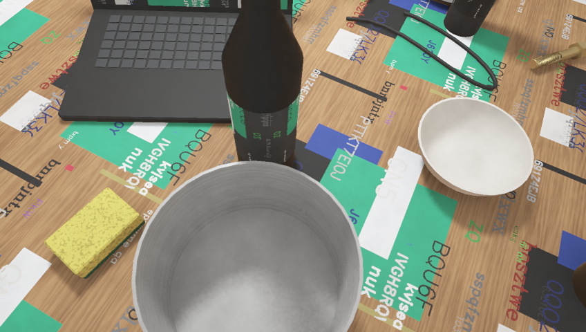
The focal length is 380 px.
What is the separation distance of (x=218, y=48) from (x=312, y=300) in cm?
39.7

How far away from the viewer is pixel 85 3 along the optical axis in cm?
64.0

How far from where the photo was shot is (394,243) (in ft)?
1.519

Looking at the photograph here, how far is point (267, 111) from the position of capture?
1.183 ft

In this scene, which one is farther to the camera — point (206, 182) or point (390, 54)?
point (390, 54)

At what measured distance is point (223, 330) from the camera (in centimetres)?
40.4

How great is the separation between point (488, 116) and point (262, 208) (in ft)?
1.096

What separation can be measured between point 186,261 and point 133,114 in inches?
8.79

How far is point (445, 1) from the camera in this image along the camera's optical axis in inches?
26.95

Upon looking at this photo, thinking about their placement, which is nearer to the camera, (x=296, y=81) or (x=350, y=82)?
(x=296, y=81)

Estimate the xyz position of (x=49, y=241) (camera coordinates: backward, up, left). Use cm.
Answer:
(-41.8, -8.3, 27.0)

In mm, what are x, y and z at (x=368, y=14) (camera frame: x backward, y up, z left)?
(-658, 263, -132)

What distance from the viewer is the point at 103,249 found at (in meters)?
0.419

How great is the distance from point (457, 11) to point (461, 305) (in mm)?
457

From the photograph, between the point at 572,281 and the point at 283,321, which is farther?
the point at 572,281

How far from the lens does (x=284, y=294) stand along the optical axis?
1.393ft

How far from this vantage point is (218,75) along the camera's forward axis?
1.844 feet
